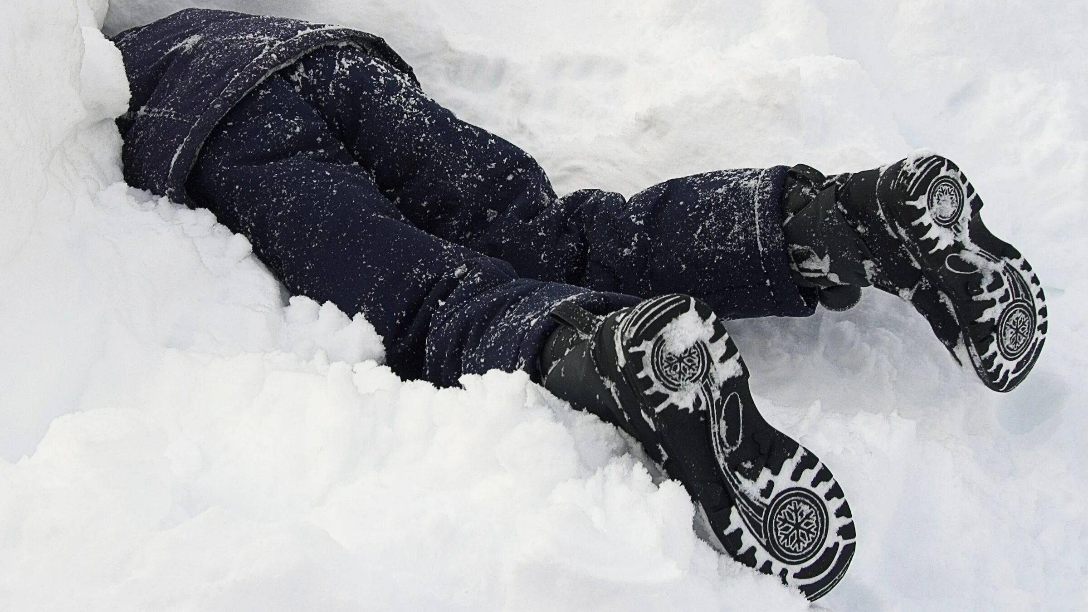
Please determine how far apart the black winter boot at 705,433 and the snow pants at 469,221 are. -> approximately 34.6 centimeters
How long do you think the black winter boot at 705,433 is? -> approximately 23.9 centimeters
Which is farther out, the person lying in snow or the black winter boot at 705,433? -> the person lying in snow
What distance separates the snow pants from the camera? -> approximately 103.2 centimeters
